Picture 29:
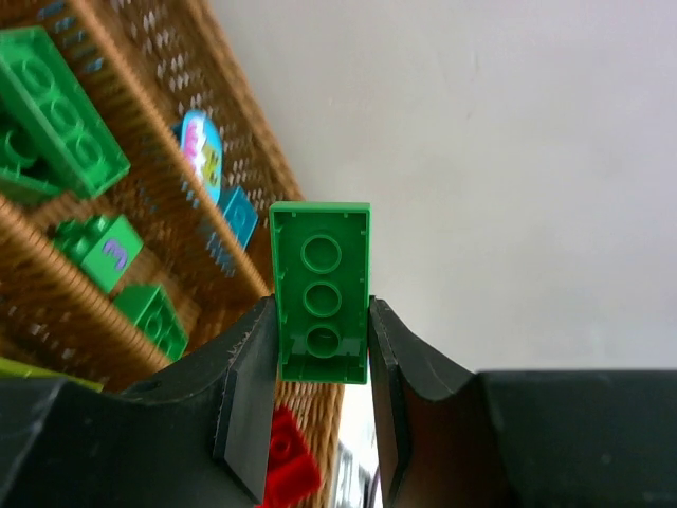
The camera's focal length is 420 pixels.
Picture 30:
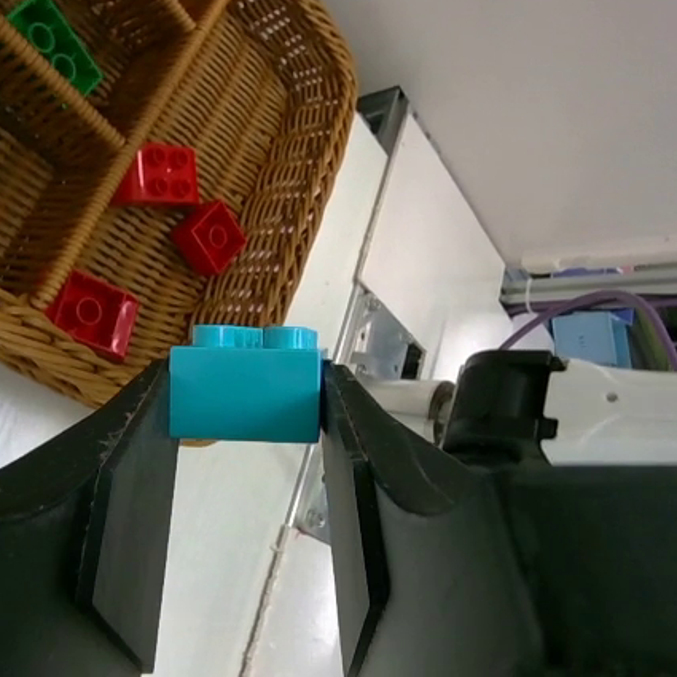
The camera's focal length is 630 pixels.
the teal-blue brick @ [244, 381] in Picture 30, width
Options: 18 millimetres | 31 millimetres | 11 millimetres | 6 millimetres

31 millimetres

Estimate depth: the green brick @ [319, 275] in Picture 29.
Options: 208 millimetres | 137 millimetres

137 millimetres

